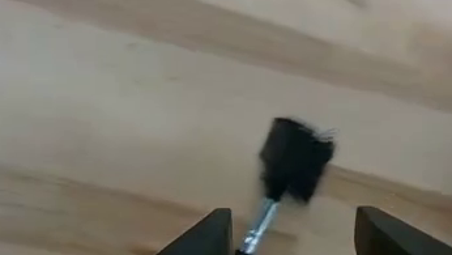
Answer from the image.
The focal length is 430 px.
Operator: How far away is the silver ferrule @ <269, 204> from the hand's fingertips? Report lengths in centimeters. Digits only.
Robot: 5
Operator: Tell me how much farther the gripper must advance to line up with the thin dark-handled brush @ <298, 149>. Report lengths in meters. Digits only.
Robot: 0.05
